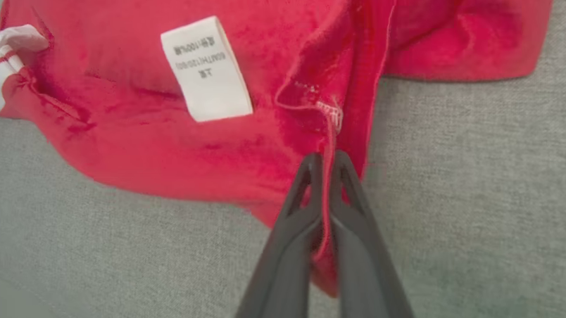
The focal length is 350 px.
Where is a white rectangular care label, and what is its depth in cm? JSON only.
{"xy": [207, 67], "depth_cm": 13.1}
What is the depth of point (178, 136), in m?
0.156
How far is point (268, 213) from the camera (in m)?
0.135
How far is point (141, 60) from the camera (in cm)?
15.0
